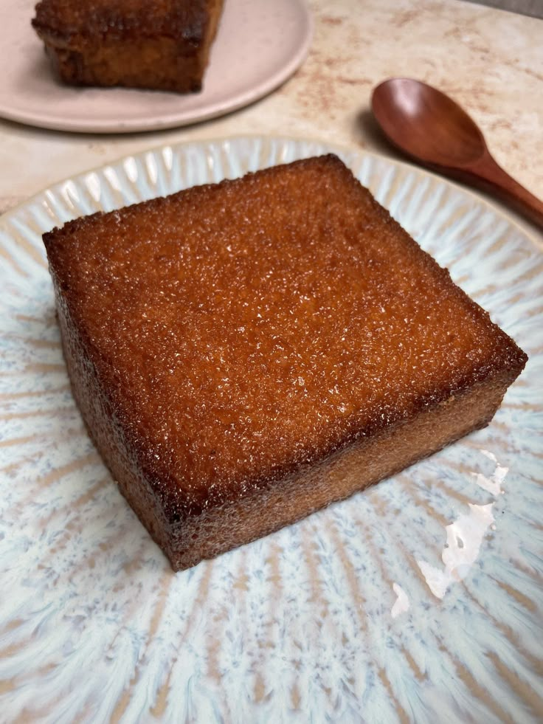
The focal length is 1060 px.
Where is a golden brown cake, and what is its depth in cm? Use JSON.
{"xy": [265, 351], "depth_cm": 26.1}
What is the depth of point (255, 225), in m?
0.289
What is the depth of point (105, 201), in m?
0.323
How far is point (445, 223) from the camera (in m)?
0.324
